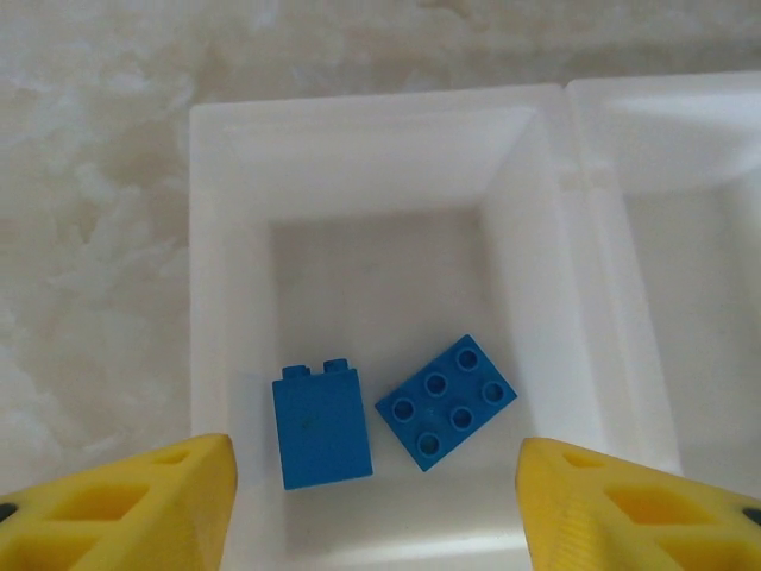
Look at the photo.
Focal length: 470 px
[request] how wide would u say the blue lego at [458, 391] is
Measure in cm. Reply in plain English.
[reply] In reality, the blue lego at [458, 391] is 3.1 cm wide.
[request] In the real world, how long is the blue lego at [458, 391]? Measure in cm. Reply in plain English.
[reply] At full length, the blue lego at [458, 391] measures close to 4.7 cm.
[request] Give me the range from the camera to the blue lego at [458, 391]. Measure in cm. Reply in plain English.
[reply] Seen from the camera, the blue lego at [458, 391] lies at a depth of 18.3 cm.
